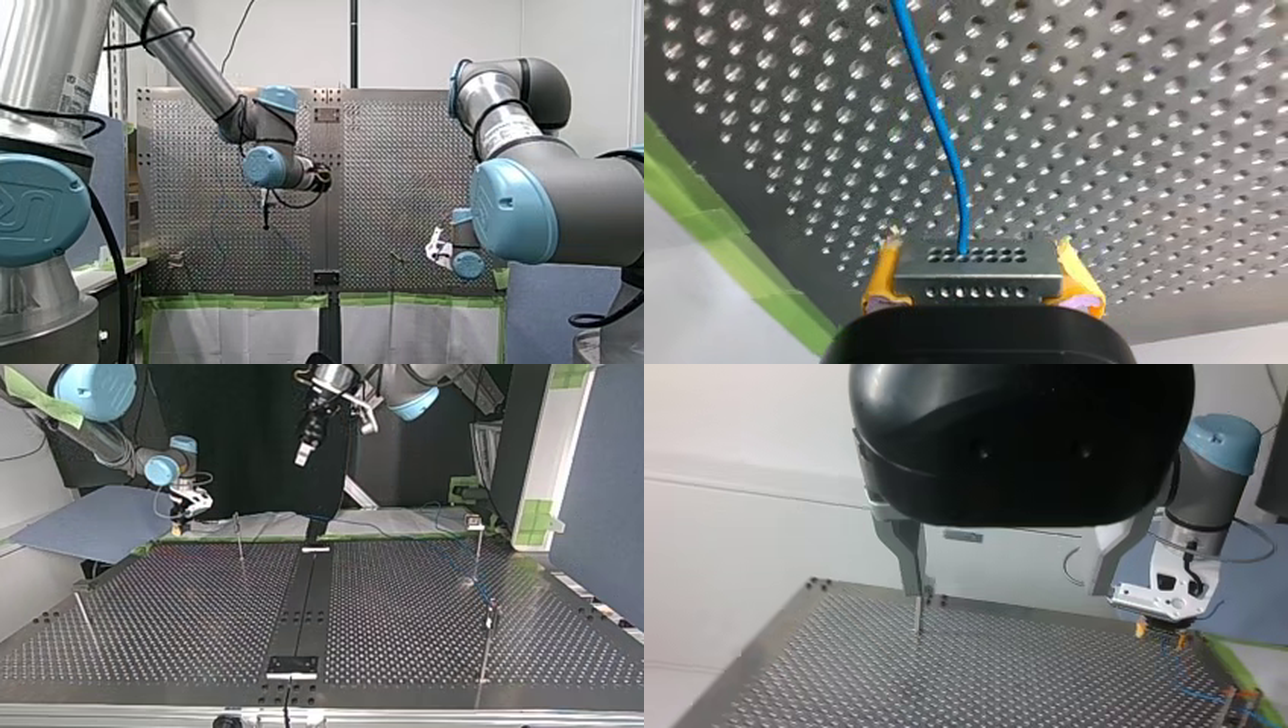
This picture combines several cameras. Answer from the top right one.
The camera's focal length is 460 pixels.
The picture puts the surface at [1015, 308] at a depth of 84 mm.
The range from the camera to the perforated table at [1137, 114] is 233 mm.
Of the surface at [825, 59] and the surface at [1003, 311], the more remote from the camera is the surface at [825, 59].
